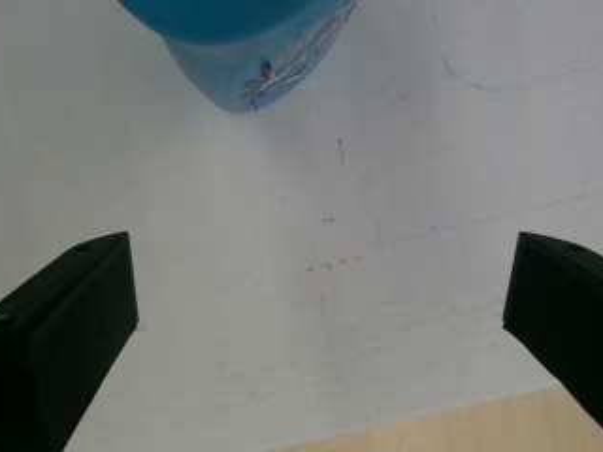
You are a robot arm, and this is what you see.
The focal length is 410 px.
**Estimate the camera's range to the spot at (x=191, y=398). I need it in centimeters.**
25.3 cm

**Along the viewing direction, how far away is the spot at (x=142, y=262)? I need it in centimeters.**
23.3 cm

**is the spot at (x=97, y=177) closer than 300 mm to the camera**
yes

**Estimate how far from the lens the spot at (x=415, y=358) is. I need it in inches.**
10.2 in

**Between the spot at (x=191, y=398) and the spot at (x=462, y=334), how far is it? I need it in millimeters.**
174 mm

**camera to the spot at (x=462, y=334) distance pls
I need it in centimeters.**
25.8 cm

